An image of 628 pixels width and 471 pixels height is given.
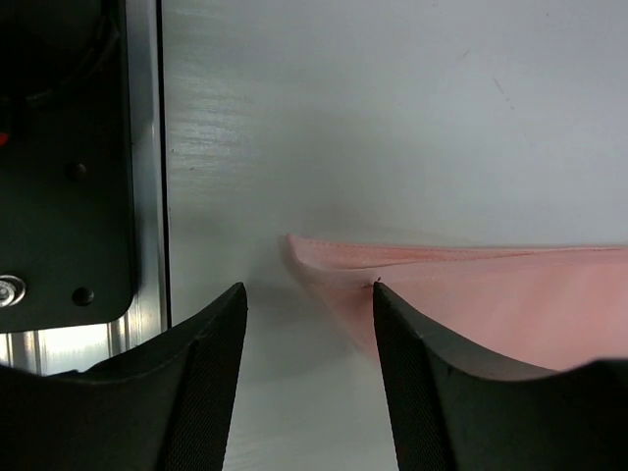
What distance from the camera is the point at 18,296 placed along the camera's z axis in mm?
118

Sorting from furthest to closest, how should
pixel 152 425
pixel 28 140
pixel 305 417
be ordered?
pixel 305 417 → pixel 28 140 → pixel 152 425

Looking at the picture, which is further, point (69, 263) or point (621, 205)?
point (621, 205)

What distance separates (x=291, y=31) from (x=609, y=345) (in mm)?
253

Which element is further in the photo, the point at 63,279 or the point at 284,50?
the point at 284,50

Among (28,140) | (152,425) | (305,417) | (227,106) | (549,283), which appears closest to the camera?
(152,425)

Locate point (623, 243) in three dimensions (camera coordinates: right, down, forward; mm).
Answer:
(186, 4, 226)

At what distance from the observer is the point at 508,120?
0.19 meters

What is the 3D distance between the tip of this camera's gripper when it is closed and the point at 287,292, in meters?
0.01

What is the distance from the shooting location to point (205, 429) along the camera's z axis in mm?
94

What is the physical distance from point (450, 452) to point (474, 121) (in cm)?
15.5

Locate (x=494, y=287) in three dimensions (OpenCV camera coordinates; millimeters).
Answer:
(92, 26, 194)

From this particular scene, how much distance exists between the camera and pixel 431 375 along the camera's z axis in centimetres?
7.8

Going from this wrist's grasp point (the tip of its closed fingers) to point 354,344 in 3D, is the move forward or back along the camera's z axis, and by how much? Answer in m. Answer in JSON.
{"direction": "forward", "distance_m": 0.022}

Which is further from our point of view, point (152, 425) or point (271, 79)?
point (271, 79)

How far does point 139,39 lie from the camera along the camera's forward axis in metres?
0.13

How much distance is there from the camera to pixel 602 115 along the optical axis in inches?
8.23

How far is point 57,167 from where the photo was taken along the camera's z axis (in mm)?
118

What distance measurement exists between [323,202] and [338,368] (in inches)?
2.89

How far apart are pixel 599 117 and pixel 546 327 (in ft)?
0.39

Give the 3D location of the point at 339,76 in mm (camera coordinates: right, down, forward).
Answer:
(11, -65, 155)

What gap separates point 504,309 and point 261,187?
0.464 ft

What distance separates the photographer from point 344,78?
15.6cm

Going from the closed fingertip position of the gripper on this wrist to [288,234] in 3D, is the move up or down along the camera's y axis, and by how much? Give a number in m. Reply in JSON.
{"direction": "up", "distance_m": 0.022}

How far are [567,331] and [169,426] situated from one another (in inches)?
8.89

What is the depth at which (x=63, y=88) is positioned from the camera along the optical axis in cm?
11.3

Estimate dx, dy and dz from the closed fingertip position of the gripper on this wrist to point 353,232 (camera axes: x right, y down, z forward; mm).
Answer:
(20, -23, 16)
